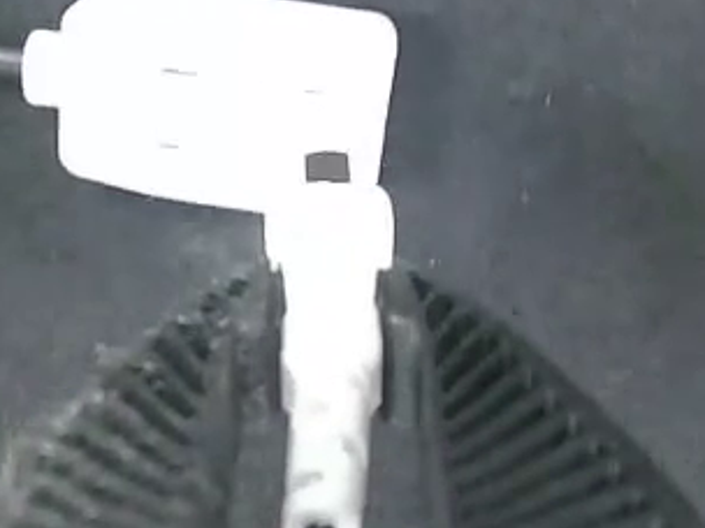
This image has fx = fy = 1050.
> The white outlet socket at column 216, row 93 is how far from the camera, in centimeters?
About 15.4 cm.
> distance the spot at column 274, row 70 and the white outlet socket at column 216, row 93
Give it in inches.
About 0.4 in.
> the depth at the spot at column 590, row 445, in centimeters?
About 9.9 cm.
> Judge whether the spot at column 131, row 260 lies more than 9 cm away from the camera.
Yes.
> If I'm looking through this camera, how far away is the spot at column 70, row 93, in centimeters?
About 15.8 cm.
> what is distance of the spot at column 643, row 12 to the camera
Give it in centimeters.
About 16.4 cm.
